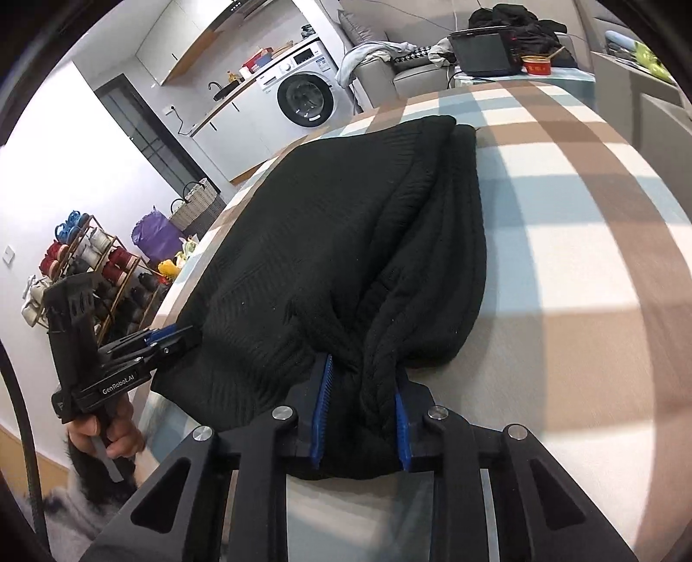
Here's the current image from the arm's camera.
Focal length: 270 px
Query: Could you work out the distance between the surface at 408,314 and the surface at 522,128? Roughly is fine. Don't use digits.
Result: Three hundred eight millimetres
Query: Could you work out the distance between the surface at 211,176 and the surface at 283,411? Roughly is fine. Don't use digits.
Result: Three thousand four hundred twenty-five millimetres
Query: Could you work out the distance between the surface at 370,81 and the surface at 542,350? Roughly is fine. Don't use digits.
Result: One thousand nine hundred fourteen millimetres
